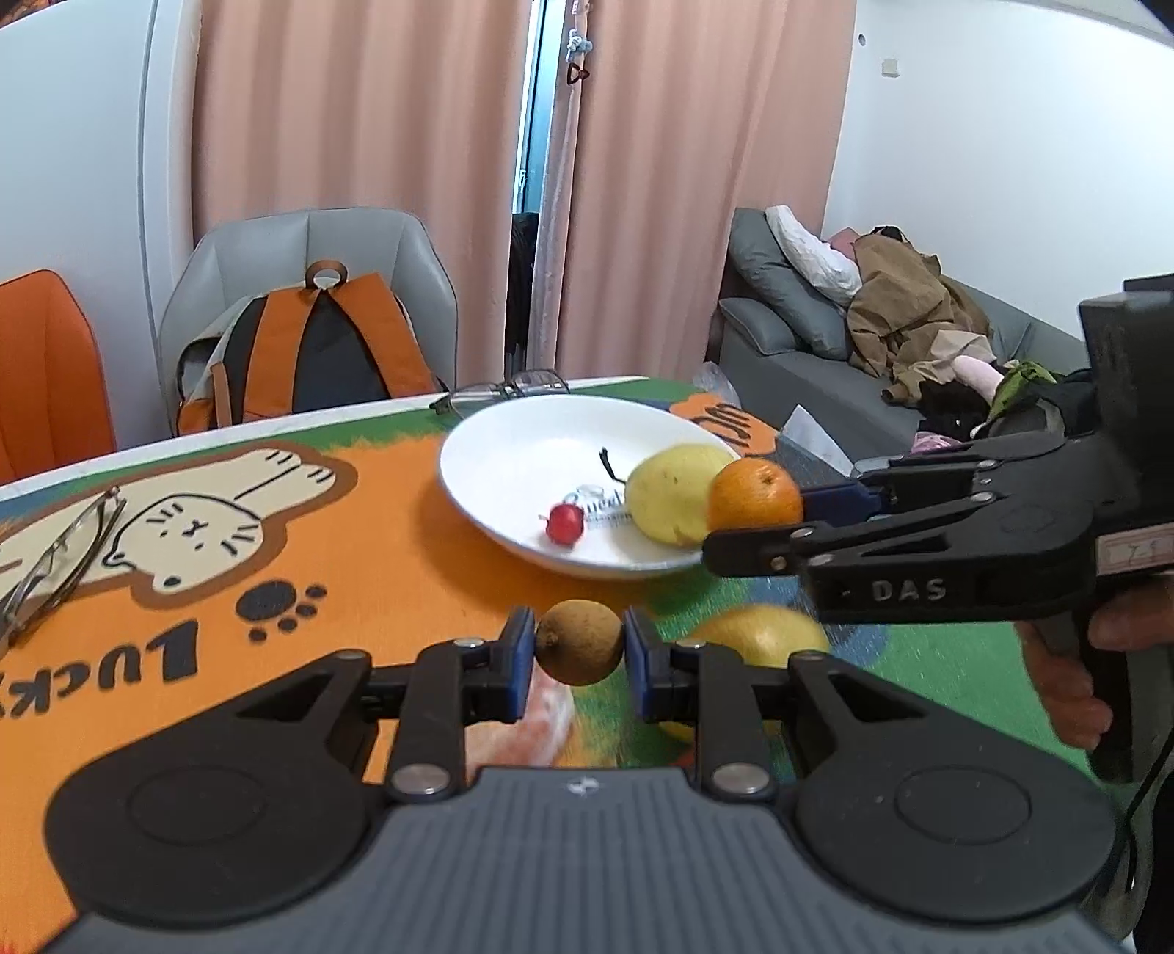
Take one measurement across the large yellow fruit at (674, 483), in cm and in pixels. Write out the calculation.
Physical size ≈ 5.7 cm
Edge pixels: (656, 539), (687, 444)
Size in pixels = √((687 − 656)² + (539 − 444)²) = 100 px
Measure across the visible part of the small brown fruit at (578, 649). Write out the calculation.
Physical size ≈ 2.2 cm
Edge pixels: (578, 599), (578, 685)
Size in pixels = 685 − 599 = 86 px
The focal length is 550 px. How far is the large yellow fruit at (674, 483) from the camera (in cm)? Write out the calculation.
Depth = focal length × physical size ÷ size in pixels = 550 × 5.7 ÷ 100 = 31.4 cm
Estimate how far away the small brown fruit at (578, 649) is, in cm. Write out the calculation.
Depth = focal length × physical size ÷ size in pixels = 550 × 2.2 ÷ 86 = 14.1 cm
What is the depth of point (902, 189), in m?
1.882
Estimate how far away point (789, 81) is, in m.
1.627
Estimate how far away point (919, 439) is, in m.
1.147
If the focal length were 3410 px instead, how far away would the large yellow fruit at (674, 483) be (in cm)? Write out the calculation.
Depth = focal length × physical size ÷ size in pixels = 3410 × 5.7 ÷ 100 = 194.4 cm
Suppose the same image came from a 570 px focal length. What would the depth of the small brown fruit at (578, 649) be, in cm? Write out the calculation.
Depth = focal length × physical size ÷ size in pixels = 570 × 2.2 ÷ 86 = 14.6 cm
